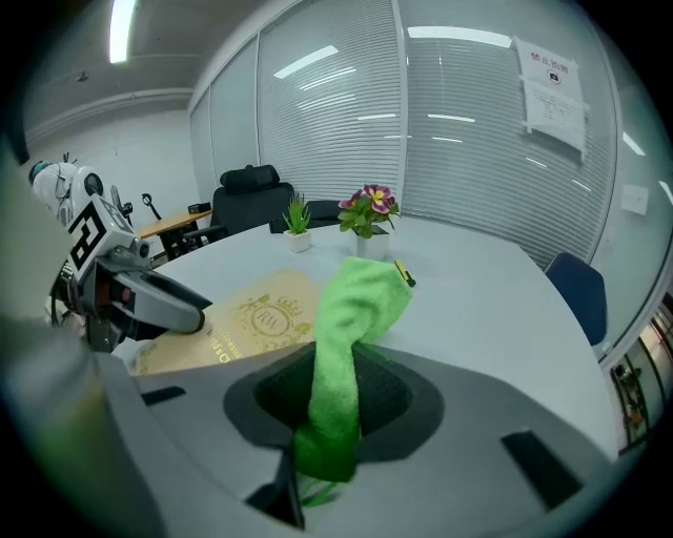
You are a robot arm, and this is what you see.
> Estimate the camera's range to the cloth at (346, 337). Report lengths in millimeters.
98 millimeters
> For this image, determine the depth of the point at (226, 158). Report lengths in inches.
51.3 inches
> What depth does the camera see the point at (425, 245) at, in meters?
0.411 meters
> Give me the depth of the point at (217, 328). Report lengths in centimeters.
12.9 centimeters
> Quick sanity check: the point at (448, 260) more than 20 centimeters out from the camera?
yes
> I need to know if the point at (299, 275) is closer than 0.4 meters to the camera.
yes
